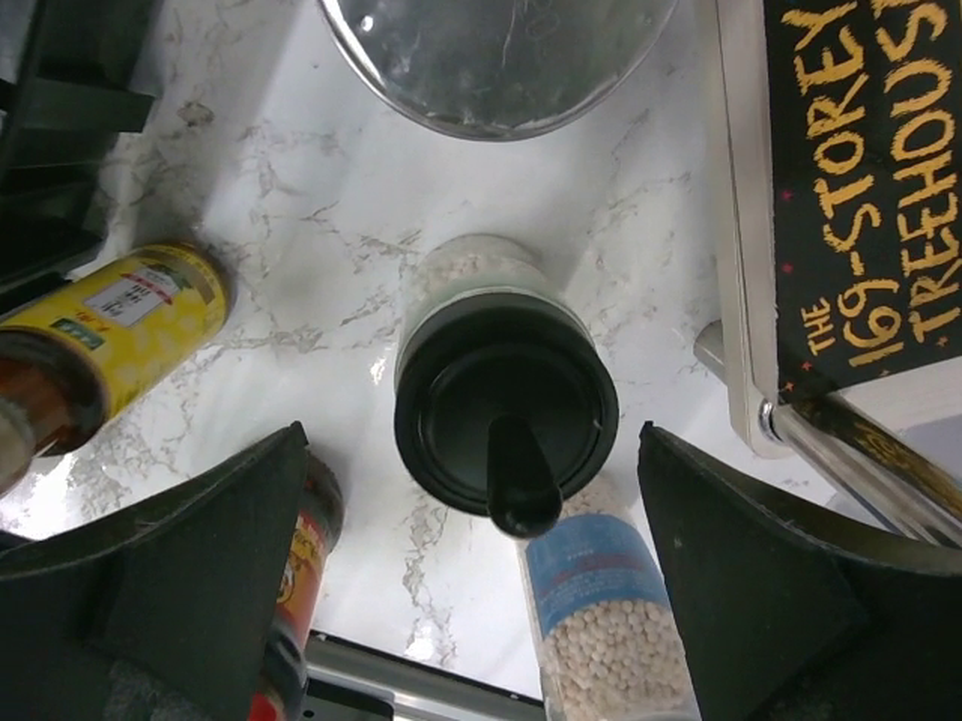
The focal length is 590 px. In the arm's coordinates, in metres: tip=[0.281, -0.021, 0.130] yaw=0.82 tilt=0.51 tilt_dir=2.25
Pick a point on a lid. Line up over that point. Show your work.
Lid: pixel (505, 412)
Where the gripper would land: (470, 443)
Error right in the image ≈ 0.011 m
Error up in the image ≈ 0.005 m
Image right, in the arm's axes = (cos(yaw), sin(yaw)) = (cos(0.82), sin(0.82)) = (0.682, 0.731)
Image up, in the arm's axes = (-sin(yaw), cos(yaw)) = (-0.731, 0.682)
Move = error right * image right + error up * image up = 0.011 * (0.682, 0.731) + 0.005 * (-0.731, 0.682) = (0.004, 0.011) m
Goal = tip + move = (0.281, -0.021) + (0.004, 0.011) = (0.285, -0.010) m
Length of the move = sqrt(0.004^2 + 0.011^2) = 0.012 m
Lined up before the move (within 0.02 m)? 0.012 < 0.02, so yes
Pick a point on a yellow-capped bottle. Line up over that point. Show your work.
Yellow-capped bottle: pixel (95, 344)
Where the gripper would land: (470, 443)
Error right in the image ≈ -0.099 m
Error up in the image ≈ 0.021 m
Image right, in the arm's axes = (cos(yaw), sin(yaw)) = (cos(0.82), sin(0.82)) = (0.682, 0.731)
Image up, in the arm's axes = (-sin(yaw), cos(yaw)) = (-0.731, 0.682)
Move = error right * image right + error up * image up = -0.099 * (0.682, 0.731) + 0.021 * (-0.731, 0.682) = (-0.083, -0.058) m
Goal = tip + move = (0.281, -0.021) + (-0.083, -0.058) = (0.198, -0.079) m
Length of the move = sqrt((-0.083)^2 + (-0.058)^2) = 0.101 m
Lined up before the move (within 0.02 m)? 0.101 >= 0.02, so no
